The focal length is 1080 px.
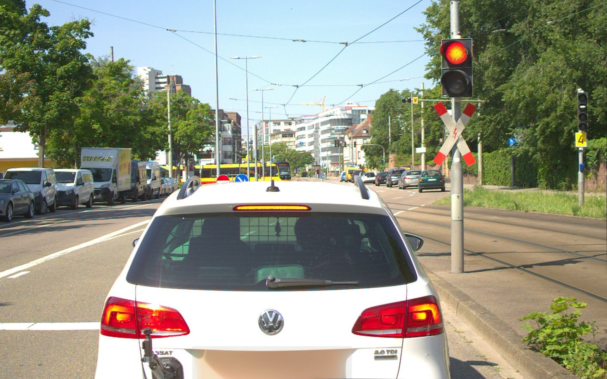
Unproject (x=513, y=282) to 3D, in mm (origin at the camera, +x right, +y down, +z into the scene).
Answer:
(2546, 1150, 12994)

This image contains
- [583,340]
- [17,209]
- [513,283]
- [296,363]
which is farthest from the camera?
[17,209]

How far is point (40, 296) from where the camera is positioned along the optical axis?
13109mm

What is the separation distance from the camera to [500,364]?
8.50 meters

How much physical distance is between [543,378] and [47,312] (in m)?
5.88

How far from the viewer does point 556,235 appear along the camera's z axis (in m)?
21.6

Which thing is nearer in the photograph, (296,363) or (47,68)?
(296,363)

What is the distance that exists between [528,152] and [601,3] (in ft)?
32.2

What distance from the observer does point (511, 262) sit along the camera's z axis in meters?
15.8

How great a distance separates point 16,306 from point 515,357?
19.9 ft

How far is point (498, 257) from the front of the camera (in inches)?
656

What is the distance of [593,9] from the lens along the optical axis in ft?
196

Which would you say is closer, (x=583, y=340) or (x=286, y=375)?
(x=286, y=375)

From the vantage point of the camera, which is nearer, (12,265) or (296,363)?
(296,363)

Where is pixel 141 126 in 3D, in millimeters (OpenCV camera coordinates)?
(-11064, -4057, 74906)

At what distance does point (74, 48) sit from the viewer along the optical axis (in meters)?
55.7

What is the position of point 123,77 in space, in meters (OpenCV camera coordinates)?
(-11.91, -7.19, 72.60)

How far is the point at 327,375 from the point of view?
4.79 m

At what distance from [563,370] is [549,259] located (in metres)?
8.87

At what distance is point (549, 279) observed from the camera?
43.6 ft

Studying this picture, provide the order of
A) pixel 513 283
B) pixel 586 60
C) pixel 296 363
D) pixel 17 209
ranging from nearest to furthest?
pixel 296 363, pixel 513 283, pixel 17 209, pixel 586 60

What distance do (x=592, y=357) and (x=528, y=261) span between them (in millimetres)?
8633

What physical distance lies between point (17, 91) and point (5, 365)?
4058cm
